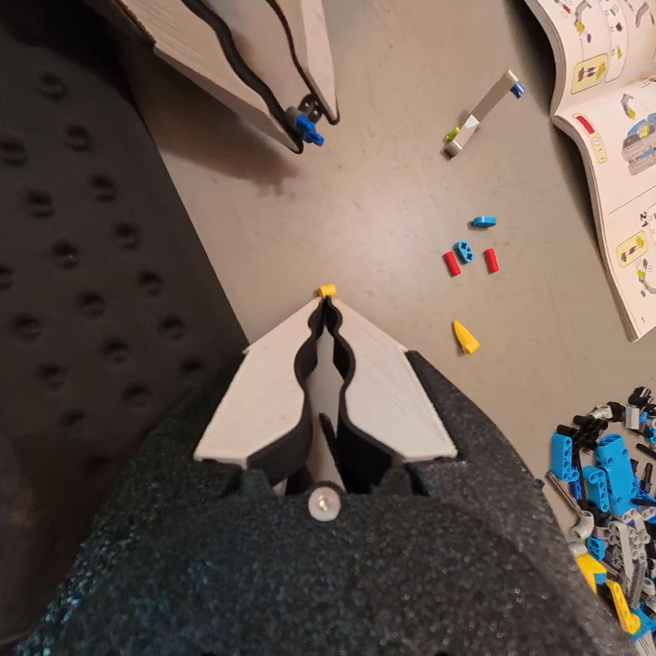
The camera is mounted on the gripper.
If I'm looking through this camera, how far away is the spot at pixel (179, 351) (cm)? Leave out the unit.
12.3

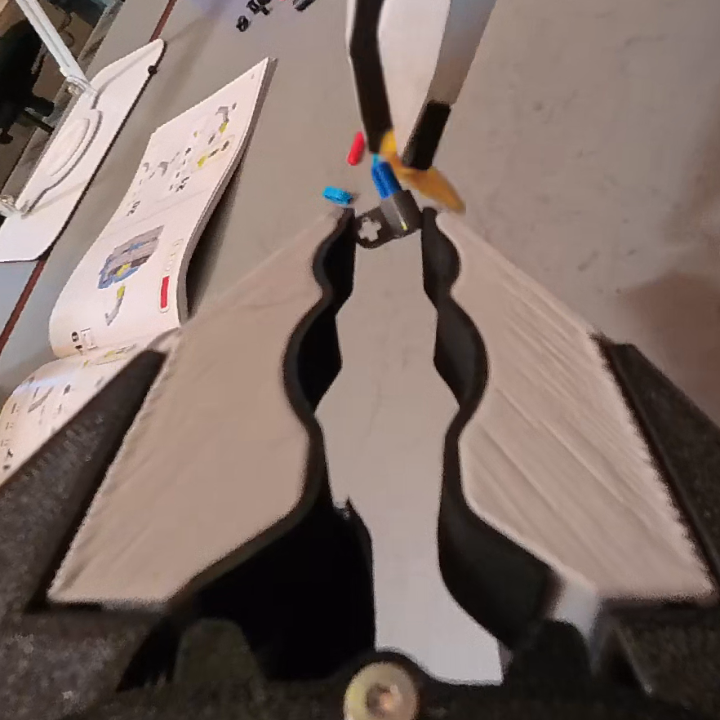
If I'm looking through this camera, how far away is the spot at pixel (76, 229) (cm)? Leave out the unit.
49.9

